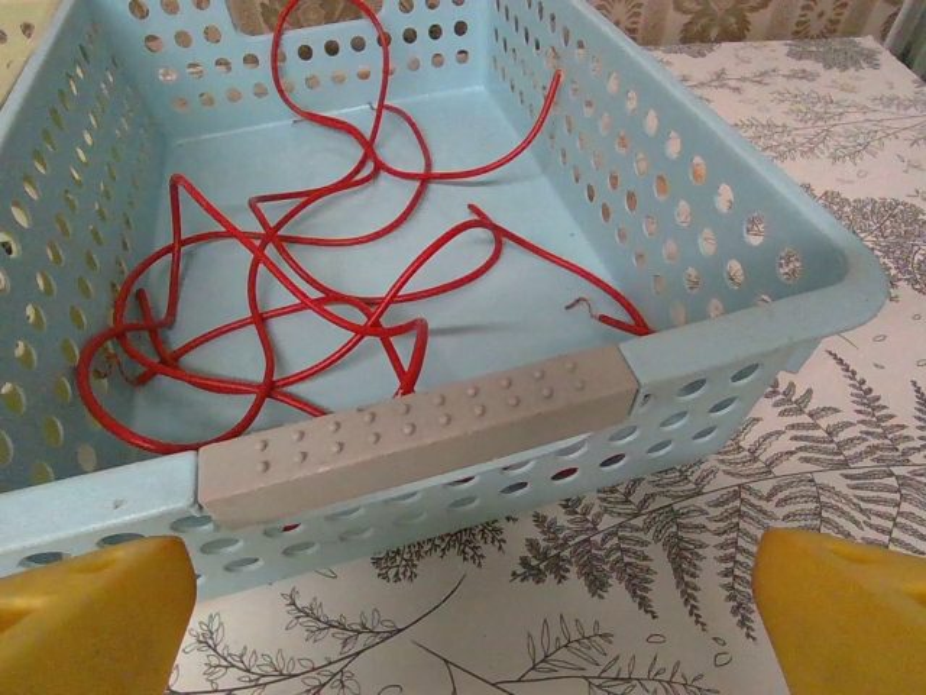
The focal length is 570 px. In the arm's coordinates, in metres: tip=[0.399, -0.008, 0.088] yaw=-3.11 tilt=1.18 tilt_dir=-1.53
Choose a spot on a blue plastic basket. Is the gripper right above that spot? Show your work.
Blue plastic basket: pixel (724, 275)
Where the gripper would land: (485, 671)
Gap right in the picture ≈ 0.076 m
Gap up in the picture ≈ 0.091 m
Picture right, in the arm's axes = (cos(yaw), sin(yaw)) = (cos(-3.11), sin(-3.11)) = (-1.000, -0.032)
Picture up, in the arm's axes = (-sin(yaw), cos(yaw)) = (0.032, -1.000)
Move = gap right · picture right + gap up · picture up = 0.076 · (-1.000, -0.032) + 0.091 · (0.032, -1.000) = (-0.073, -0.093) m
New position = tip + move = (0.399, -0.008) + (-0.073, -0.093) = (0.326, -0.101) m
Length of the move = √((-0.073)² + (-0.093)²) = 0.118 m
Lined up (within 0.02 m)? 0.118 ≥ 0.02, so no
